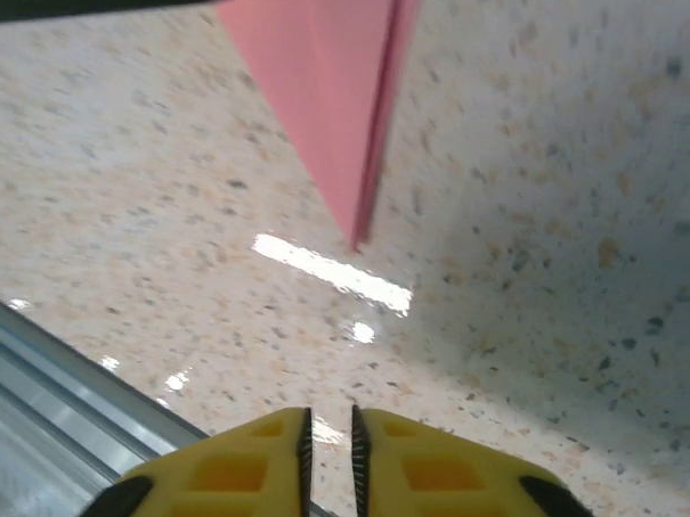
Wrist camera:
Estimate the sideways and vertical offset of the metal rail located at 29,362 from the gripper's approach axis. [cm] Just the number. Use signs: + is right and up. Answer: (-15.3, -7.2)
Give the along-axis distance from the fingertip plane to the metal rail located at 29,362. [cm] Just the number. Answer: 11.0
